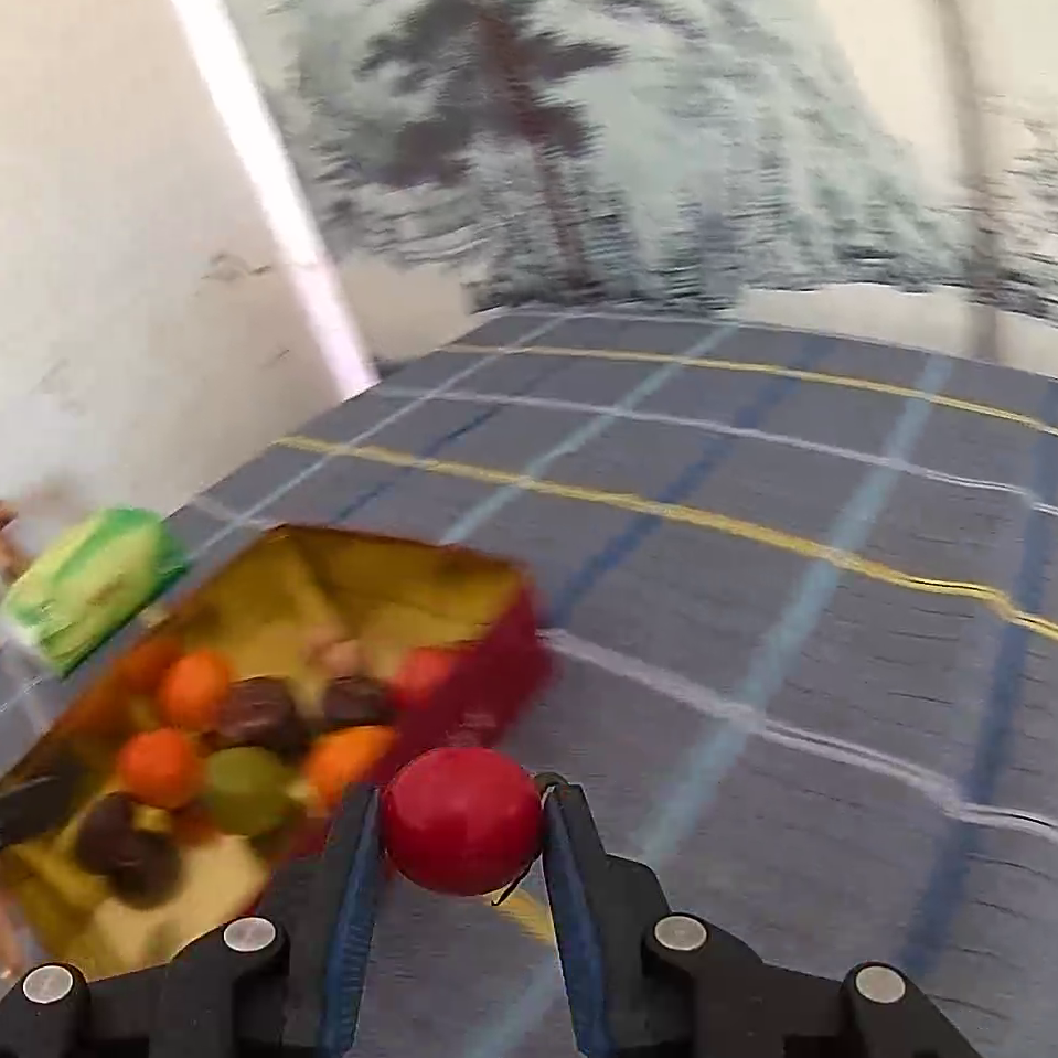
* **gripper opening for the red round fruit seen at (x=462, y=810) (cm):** 2.6
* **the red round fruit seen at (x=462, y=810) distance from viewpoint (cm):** 10.7
